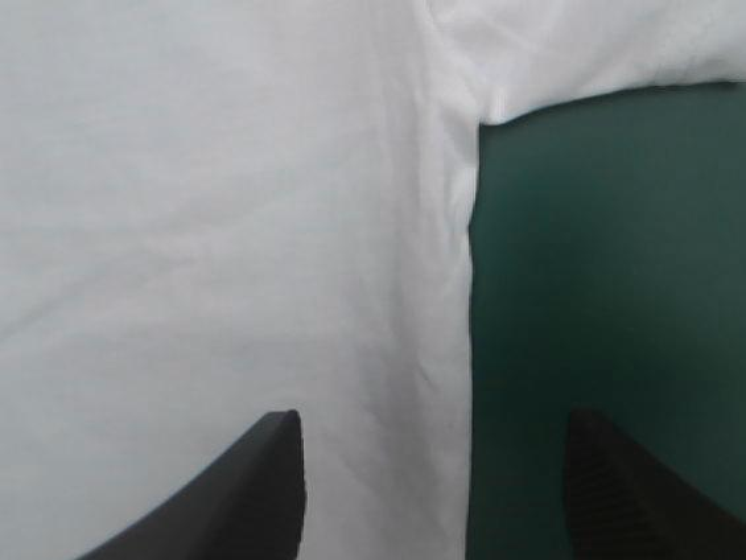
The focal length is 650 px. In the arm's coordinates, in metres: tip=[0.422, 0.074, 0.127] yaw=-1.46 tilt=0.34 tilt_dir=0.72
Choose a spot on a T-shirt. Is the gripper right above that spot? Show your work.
T-shirt: pixel (239, 178)
Where the gripper would land: (459, 400)
Offset right in the picture ≈ -0.059 m
Offset up in the picture ≈ 0.055 m
Picture right, in the arm's axes = (cos(yaw), sin(yaw)) = (cos(-1.46), sin(-1.46)) = (0.111, -0.994)
Picture up, in the arm's axes = (-sin(yaw), cos(yaw)) = (0.994, 0.111)
Move = offset right * picture right + offset up * picture up = -0.059 * (0.111, -0.994) + 0.055 * (0.994, 0.111) = (0.048, 0.065) m
Target = tip + move = (0.422, 0.074) + (0.048, 0.065) = (0.470, 0.139) m
Distance to move = sqrt(0.048^2 + 0.065^2) = 0.081 m
Lined up (within 0.02 m)? 0.081 >= 0.02, so no
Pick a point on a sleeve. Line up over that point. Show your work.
Sleeve: pixel (526, 56)
Where the gripper would land: (459, 400)
Offset right in the picture ≈ 0.014 m
Offset up in the picture ≈ 0.084 m
Picture right, in the arm's axes = (cos(yaw), sin(yaw)) = (cos(-1.46), sin(-1.46)) = (0.111, -0.994)
Picture up, in the arm's axes = (-sin(yaw), cos(yaw)) = (0.994, 0.111)
Move = offset right * picture right + offset up * picture up = 0.014 * (0.111, -0.994) + 0.084 * (0.994, 0.111) = (0.085, -0.005) m
Target = tip + move = (0.422, 0.074) + (0.085, -0.005) = (0.507, 0.069) m
Distance to move = sqrt(0.085^2 + (-0.005)^2) = 0.085 m
Already lined up (within 0.02 m)? 0.085 >= 0.02, so no
